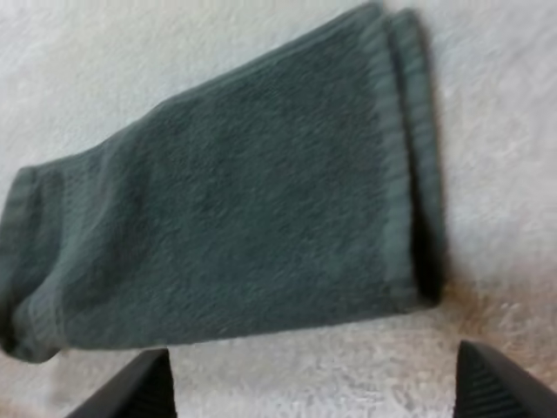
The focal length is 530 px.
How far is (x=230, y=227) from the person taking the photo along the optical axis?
277 mm

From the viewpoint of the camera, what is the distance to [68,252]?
343 mm

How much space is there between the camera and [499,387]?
0.089 meters

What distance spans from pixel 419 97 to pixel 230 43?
12.1cm

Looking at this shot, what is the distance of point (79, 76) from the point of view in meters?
0.376

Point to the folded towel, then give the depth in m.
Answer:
(226,225), 0.279 m

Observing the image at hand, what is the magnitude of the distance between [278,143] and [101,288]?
0.144m

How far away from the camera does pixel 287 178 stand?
10.26 inches

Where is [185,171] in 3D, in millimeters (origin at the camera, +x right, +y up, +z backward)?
(-56, 26, -299)

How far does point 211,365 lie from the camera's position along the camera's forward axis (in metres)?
0.276

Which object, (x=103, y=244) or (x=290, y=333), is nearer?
(x=290, y=333)

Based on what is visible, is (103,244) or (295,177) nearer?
(295,177)

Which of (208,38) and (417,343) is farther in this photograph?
(208,38)

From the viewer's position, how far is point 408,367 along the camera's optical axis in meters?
0.217

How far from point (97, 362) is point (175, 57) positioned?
192mm

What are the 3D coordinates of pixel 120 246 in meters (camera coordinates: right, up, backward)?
(-0.098, -0.018, -0.316)

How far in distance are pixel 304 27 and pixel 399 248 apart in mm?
124

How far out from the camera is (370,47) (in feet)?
0.799
